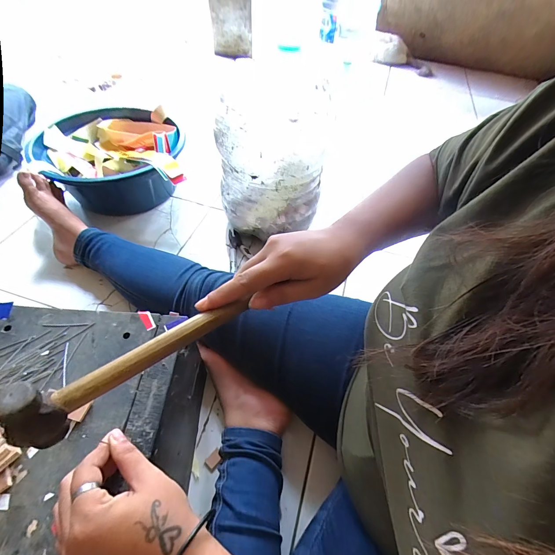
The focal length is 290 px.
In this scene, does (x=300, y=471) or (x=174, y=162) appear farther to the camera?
(x=174, y=162)

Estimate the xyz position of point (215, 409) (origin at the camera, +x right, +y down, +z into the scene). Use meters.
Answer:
(-0.106, 0.225, 0.490)

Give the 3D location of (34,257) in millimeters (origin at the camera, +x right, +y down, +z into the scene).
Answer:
(-552, -47, 653)

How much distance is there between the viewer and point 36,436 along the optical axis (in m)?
0.160

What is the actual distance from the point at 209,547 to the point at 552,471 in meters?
0.220

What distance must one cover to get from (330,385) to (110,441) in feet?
0.836

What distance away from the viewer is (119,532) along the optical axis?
0.192 m

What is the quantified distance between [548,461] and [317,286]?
0.161 m

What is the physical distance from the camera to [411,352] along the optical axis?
7.06 inches

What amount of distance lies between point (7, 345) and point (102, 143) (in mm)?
716

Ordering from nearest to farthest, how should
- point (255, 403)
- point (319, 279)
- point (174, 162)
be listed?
point (319, 279) < point (255, 403) < point (174, 162)

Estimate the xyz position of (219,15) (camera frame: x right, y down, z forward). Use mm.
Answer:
(-280, -1272, 1390)

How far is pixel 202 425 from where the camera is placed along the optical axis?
47.5 centimetres

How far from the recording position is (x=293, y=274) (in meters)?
0.231

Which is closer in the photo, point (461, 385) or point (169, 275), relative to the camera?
point (461, 385)

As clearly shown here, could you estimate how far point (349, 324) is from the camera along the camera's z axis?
417 millimetres

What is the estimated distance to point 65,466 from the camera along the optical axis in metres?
0.264

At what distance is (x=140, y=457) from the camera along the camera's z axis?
240 millimetres

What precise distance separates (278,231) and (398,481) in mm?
536

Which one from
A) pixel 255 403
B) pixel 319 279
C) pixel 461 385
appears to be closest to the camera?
pixel 461 385

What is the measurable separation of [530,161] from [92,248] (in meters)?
0.678

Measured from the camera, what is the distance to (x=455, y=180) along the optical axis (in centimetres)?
26.8

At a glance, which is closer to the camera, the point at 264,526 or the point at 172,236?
the point at 264,526
